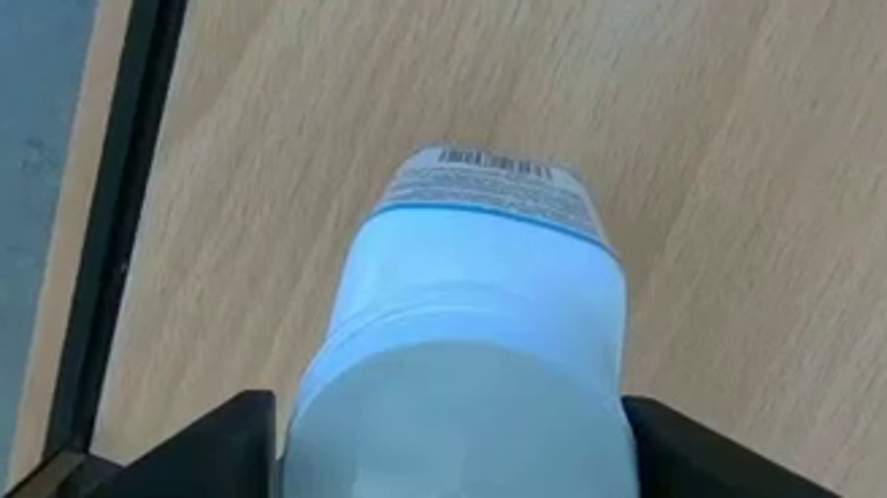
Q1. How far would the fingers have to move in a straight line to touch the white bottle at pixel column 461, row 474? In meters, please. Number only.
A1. 0.023

